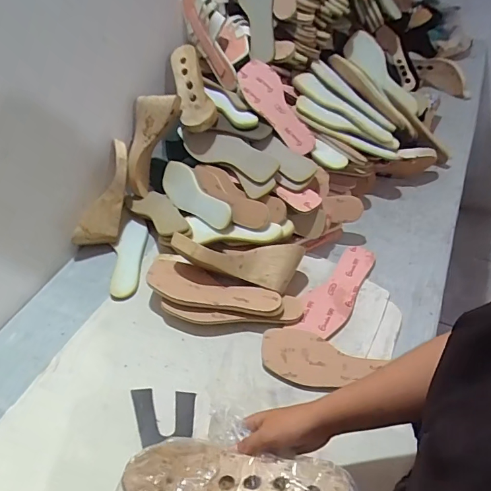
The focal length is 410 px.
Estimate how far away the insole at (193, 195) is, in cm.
84.4
